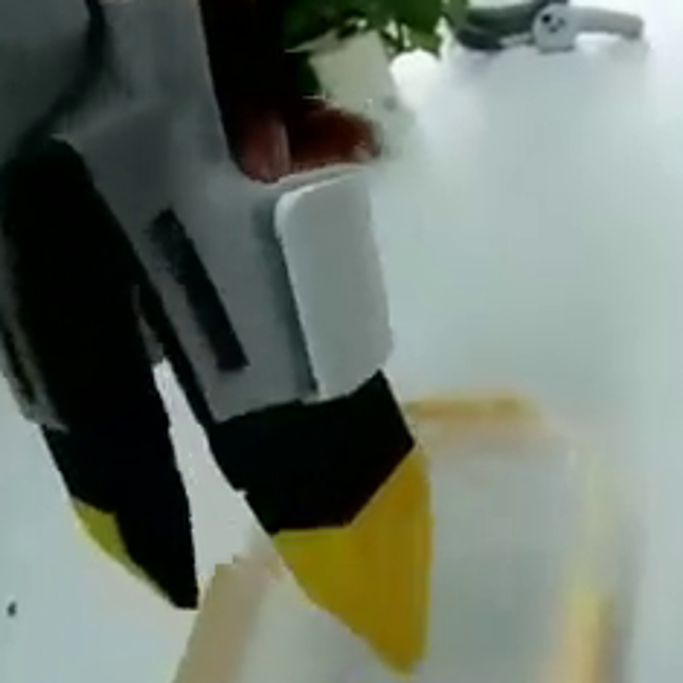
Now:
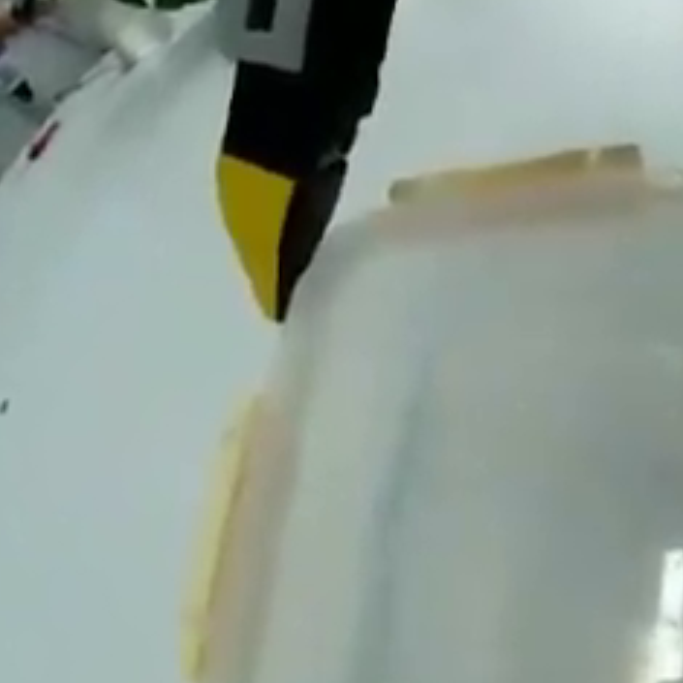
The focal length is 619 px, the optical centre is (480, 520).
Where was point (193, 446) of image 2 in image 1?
out of view
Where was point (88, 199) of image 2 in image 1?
hidden
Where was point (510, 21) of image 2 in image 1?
[550, 260]
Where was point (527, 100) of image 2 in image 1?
[556, 404]
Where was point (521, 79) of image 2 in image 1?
[554, 367]
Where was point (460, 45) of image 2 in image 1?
[494, 289]
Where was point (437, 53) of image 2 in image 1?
[468, 298]
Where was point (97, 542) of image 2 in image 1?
out of view
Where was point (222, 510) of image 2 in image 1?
out of view
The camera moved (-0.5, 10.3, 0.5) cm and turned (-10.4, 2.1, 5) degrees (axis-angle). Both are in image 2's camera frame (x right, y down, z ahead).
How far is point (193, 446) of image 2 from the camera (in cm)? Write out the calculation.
In image 1: out of view, so can't triangulate
Depth ≈ 23.1 cm
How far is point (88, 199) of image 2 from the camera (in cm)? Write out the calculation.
In image 1: hidden, so can't triangulate
Depth ≈ 40.3 cm
